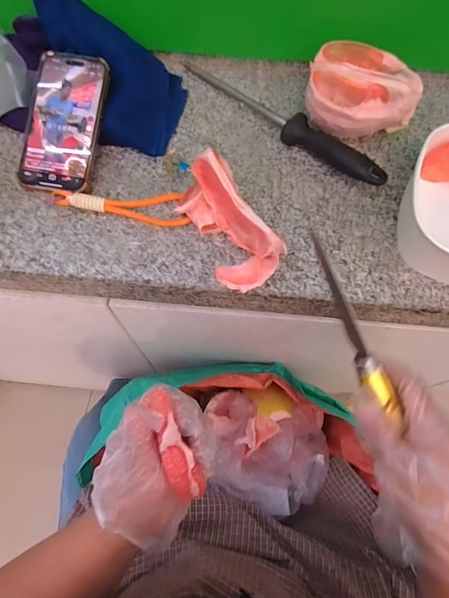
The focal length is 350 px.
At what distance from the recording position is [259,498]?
0.524 m

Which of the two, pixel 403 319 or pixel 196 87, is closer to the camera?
pixel 403 319

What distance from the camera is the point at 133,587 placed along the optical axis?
1.222 feet

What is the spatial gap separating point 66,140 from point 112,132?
0.153 feet

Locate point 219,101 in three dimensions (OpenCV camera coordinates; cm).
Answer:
(-0.6, -24.3, 42.9)

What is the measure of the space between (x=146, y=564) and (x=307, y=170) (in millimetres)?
500

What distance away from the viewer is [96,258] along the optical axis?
34.0 centimetres

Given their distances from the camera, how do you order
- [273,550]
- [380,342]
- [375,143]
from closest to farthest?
1. [375,143]
2. [273,550]
3. [380,342]

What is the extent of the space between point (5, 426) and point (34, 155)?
0.937m

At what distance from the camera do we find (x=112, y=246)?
34.7 centimetres

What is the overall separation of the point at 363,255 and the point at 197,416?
8.74 inches

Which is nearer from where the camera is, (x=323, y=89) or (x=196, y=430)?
(x=196, y=430)

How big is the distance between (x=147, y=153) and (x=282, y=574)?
1.698ft

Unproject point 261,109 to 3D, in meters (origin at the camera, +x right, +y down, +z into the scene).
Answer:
(0.045, -0.231, 0.425)

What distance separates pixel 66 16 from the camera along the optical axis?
37.8 cm

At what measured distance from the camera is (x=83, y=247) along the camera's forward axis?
1.132 ft

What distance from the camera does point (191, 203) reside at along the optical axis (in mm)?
340

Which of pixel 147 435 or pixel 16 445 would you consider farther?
pixel 16 445

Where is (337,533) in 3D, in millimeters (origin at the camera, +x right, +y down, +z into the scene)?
(164, 339, 504)

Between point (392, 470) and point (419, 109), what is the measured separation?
41.9 centimetres

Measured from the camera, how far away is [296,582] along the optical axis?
0.418 m

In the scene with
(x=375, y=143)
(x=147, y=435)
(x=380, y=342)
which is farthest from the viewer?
(x=380, y=342)

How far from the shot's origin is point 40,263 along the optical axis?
33.7cm
